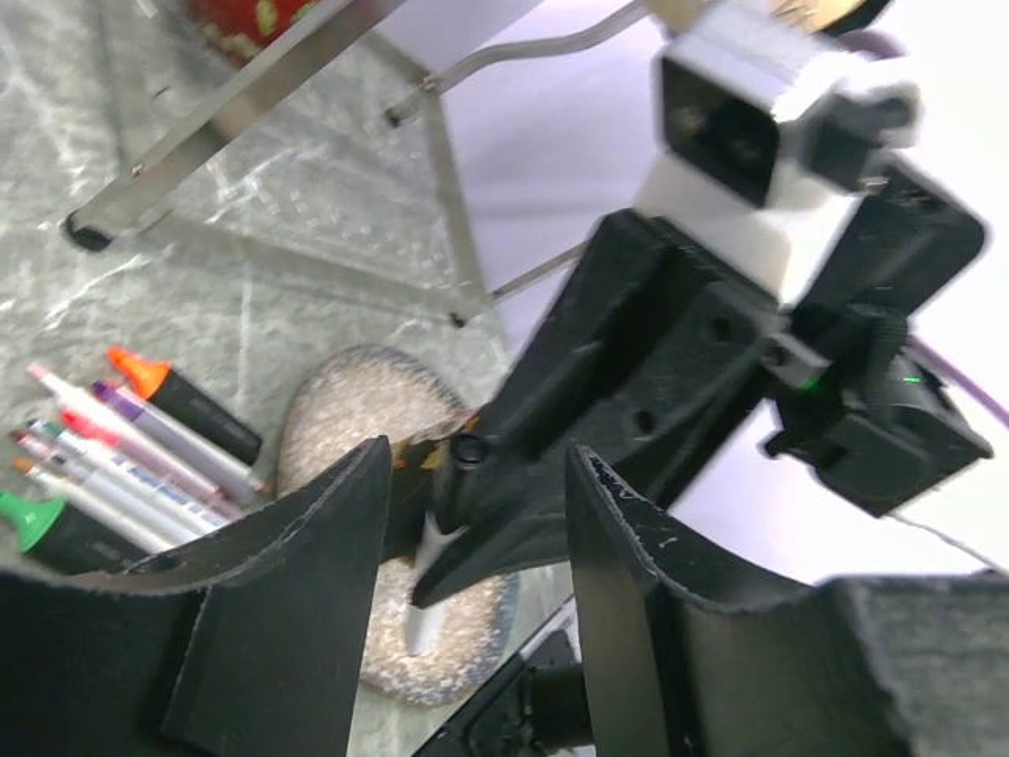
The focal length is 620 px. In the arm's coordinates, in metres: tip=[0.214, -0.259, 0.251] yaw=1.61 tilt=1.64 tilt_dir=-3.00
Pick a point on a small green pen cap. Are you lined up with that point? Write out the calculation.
Small green pen cap: at (33, 519)
Going straight down, the gripper lands: left of the picture
Error right in the picture: about -0.017 m (as if seen from straight overhead; perspective puts the point's pixel right of the landing spot)
Error up in the picture: about 0.049 m
Picture right, in the arm's axes = (cos(yaw), sin(yaw)) = (cos(1.61), sin(1.61)) = (-0.039, 0.999)
Picture up, in the arm's axes = (-sin(yaw), cos(yaw)) = (-0.999, -0.039)
Move = error right * picture right + error up * picture up = -0.017 * (-0.039, 0.999) + 0.049 * (-0.999, -0.039) = (-0.048, -0.019) m
Target = tip + move = (0.214, -0.259) + (-0.048, -0.019) = (0.166, -0.278) m
Length of the move = sqrt((-0.048)^2 + (-0.019)^2) = 0.052 m
Lined up (within 0.02 m)? 0.052 >= 0.02, so no
